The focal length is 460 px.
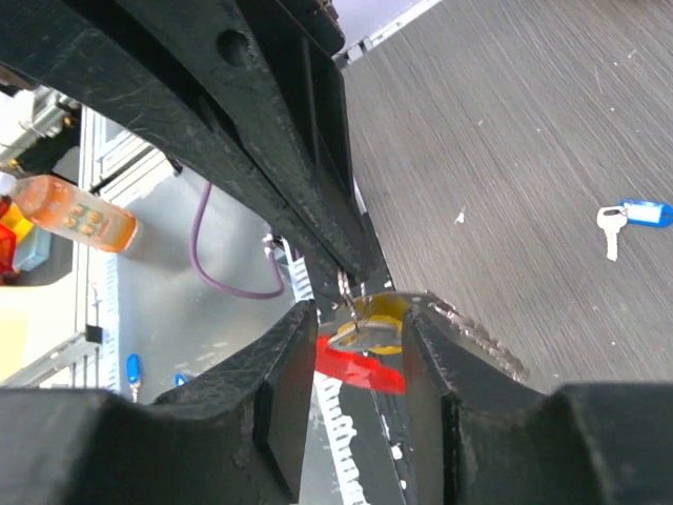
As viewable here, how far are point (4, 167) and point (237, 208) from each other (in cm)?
93.2

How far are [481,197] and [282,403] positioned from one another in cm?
44.5

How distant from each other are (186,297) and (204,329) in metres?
0.07

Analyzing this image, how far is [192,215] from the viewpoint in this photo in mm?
753

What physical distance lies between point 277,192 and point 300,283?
1.496ft

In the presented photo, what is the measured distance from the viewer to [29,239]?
9.016 ft

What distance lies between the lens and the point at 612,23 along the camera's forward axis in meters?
0.48

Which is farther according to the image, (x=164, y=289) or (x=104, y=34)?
(x=164, y=289)

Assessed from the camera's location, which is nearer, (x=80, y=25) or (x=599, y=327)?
(x=80, y=25)

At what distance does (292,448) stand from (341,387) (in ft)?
1.35

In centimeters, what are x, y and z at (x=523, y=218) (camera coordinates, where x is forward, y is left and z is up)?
(46.1, -19.4, 3.6)

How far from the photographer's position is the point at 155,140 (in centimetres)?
12.4

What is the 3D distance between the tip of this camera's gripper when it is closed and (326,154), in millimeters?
57

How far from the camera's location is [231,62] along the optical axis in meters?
0.11

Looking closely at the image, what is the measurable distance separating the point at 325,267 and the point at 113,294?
747 mm

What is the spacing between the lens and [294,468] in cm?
11.0

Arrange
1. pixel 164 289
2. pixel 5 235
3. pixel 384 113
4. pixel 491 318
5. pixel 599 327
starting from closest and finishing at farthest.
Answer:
pixel 599 327, pixel 491 318, pixel 384 113, pixel 164 289, pixel 5 235

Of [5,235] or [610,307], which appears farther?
[5,235]

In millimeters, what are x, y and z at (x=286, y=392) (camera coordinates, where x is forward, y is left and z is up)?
(98, 11, -30)

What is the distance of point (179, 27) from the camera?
106 millimetres

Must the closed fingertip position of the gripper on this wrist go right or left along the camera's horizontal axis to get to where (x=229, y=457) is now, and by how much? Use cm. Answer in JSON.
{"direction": "left", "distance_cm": 2.1}

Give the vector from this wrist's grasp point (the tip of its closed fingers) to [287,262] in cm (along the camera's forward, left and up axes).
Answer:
(46.1, 7.1, 0.7)

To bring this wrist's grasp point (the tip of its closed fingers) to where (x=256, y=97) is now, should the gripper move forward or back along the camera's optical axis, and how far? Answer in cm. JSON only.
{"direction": "back", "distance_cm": 3.1}

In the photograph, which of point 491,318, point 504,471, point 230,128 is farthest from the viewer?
point 491,318

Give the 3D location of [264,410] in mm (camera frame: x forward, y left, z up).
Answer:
(78, 12, -27)

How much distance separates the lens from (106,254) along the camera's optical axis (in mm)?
844

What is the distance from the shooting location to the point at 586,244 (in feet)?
1.38
